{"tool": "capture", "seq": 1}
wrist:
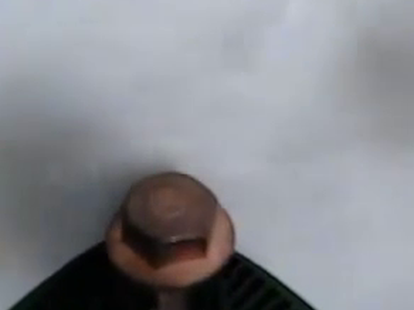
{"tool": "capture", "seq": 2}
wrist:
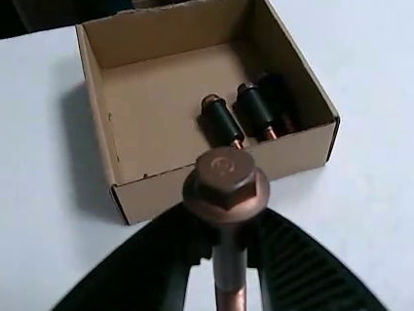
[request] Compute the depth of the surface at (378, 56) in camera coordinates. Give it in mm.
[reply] 385
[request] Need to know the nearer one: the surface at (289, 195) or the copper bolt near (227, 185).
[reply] copper bolt near (227, 185)
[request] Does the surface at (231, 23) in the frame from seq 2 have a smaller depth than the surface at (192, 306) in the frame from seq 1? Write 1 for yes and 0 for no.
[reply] 0
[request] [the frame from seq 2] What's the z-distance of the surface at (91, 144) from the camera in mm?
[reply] 345
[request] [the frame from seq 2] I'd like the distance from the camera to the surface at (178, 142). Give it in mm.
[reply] 338
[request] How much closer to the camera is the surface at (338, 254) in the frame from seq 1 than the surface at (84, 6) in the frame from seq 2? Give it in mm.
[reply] 940
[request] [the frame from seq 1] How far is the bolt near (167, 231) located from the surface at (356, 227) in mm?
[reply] 39
